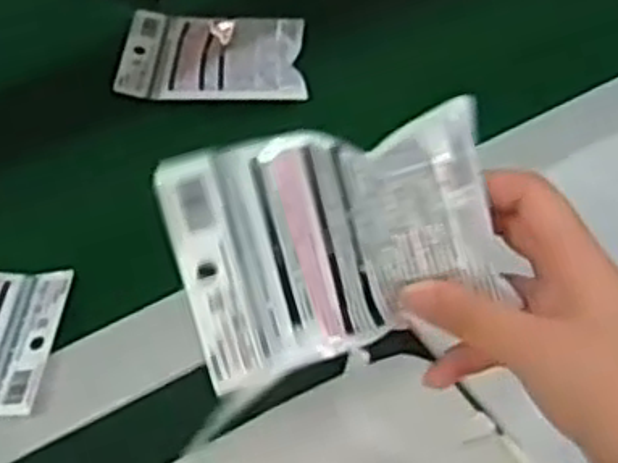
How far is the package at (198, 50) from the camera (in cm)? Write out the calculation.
Opposite edges: (113, 77), (307, 88)
True size ≈ 14.6 cm
Size in pixels = √((307 - 113)² + (88 - 77)²) = 194 px
Focal length ≈ 980 px
Distance from the camera = focal length × true size / size in pixels = 980 × 14.6 / 194 = 73.8 cm
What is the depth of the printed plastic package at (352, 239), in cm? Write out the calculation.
Opposite edges: (182, 282), (485, 190)
True size ≈ 13.1 cm
Size in pixels = √((485 - 182)² + (282 - 190)²) = 317 px
Distance from the camera = focal length × true size / size in pixels = 980 × 13.1 / 317 = 40.5 cm
